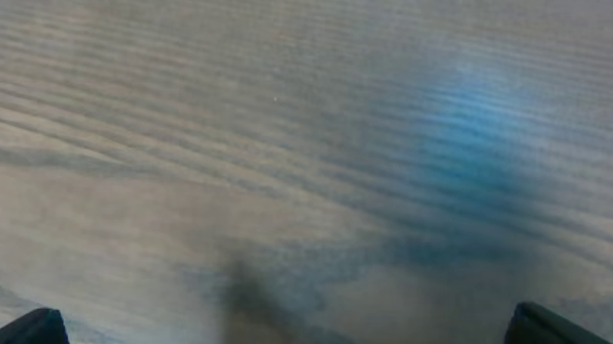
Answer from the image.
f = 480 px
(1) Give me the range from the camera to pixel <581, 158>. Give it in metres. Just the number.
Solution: 0.200
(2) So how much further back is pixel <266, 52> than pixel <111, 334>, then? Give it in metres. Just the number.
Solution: 0.052
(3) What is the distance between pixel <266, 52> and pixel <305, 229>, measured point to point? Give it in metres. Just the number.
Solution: 0.088
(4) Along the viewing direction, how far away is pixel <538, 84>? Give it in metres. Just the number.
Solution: 0.215
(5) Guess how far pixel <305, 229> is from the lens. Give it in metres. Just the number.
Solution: 0.188
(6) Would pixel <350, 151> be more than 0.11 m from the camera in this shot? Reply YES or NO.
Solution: YES.
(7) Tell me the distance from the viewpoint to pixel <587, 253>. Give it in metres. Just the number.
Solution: 0.183
